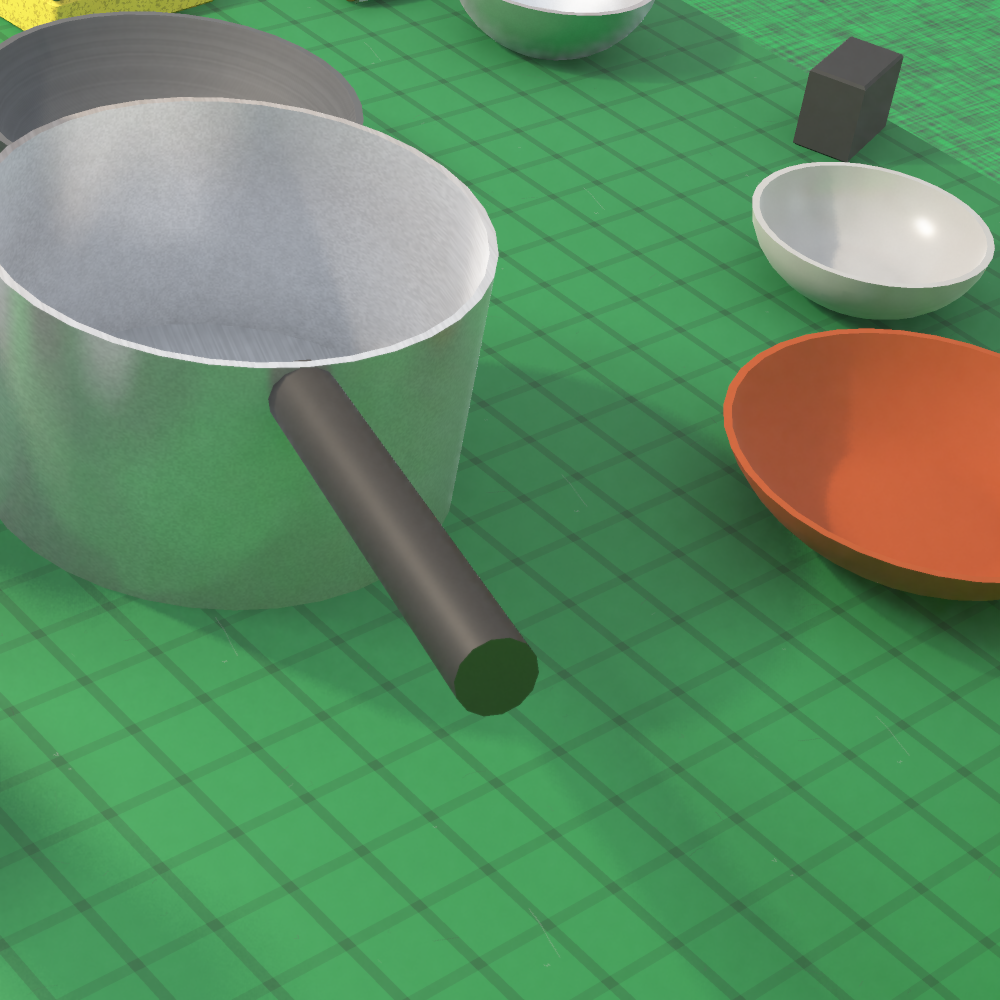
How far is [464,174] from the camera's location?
3.337 feet

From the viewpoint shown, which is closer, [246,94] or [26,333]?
[26,333]

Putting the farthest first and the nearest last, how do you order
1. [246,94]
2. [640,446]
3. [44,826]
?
1. [246,94]
2. [640,446]
3. [44,826]

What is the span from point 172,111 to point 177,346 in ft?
0.292

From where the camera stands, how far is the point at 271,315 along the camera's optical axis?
886mm

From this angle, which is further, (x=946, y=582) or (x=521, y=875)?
(x=946, y=582)

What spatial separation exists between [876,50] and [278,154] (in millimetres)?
353

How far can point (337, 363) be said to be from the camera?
71.4cm

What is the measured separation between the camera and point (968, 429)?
0.888 meters

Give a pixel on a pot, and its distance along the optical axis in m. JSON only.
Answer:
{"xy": [217, 438], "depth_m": 0.721}

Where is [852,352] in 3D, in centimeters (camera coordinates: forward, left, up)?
(88.9, -13.1, 5.5)

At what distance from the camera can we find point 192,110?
2.744ft

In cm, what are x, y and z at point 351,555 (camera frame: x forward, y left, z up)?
(76.9, 4.8, -1.8)

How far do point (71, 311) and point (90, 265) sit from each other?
18 mm

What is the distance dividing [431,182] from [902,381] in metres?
0.198

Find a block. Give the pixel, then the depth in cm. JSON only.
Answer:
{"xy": [847, 99], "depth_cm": 105.8}

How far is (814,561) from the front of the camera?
0.829 meters

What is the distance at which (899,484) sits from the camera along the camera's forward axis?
0.867 metres

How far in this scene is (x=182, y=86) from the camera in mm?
1002
